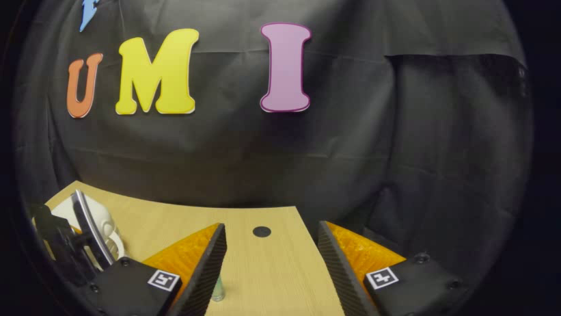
(1) Can you tell how much farther the camera is from the point at (378, 232) than from the point at (147, 30)? Give it in centimetres.
Solution: 30.6 centimeters
(2) Is the point at (343, 202) nearer to the point the photo was taken from than the point at (320, 31)?
Solution: No
(3) How far is the point at (351, 93) from me, looking through this camera? Give it in centimetres.
Solution: 74.2 centimeters
(4) farther from camera: the point at (395, 177) or the point at (115, 138)?
Solution: The point at (395, 177)
